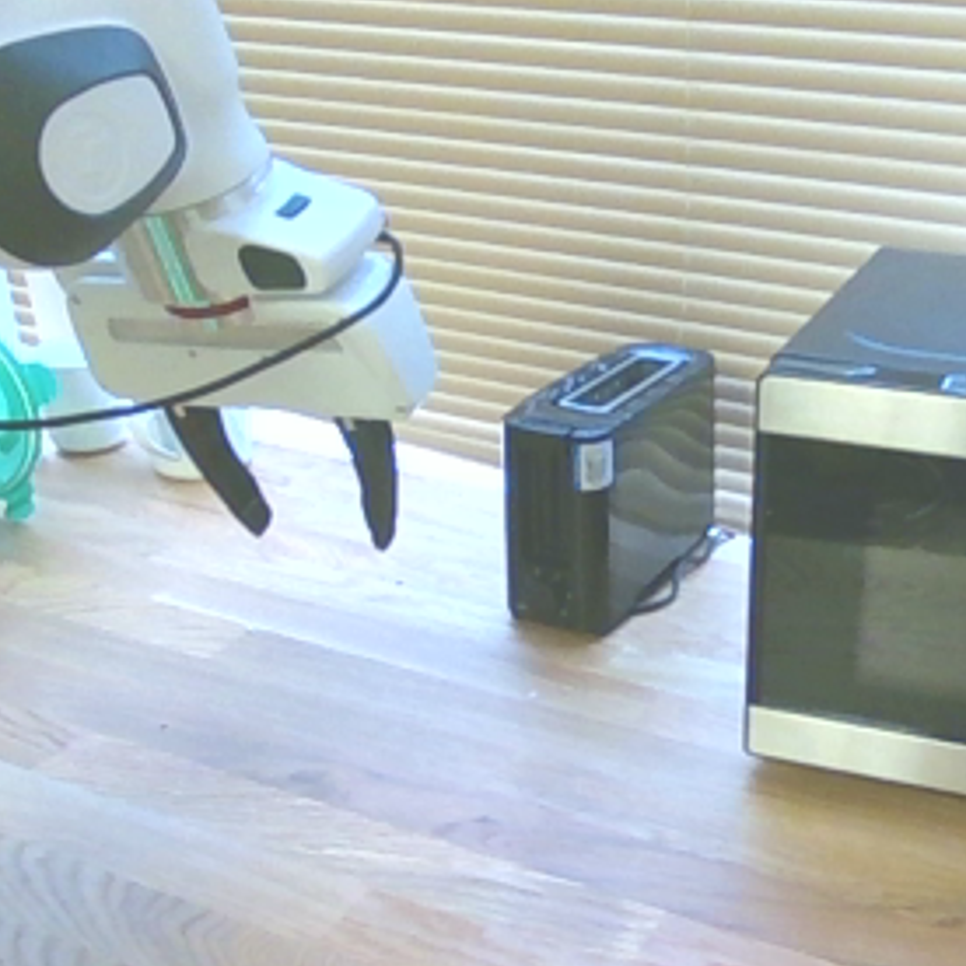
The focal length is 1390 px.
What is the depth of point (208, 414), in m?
0.757
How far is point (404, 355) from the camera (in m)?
0.679
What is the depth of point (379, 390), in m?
0.693
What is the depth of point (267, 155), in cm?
65.5
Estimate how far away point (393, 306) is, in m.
0.671
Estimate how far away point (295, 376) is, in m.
0.705
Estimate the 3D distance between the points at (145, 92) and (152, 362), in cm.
19.3
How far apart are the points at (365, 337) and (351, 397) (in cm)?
4.6
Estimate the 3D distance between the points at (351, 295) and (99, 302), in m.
0.156
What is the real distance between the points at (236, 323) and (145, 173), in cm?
12.9
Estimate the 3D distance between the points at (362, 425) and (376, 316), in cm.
7.9
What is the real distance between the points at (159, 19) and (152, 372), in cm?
20.3
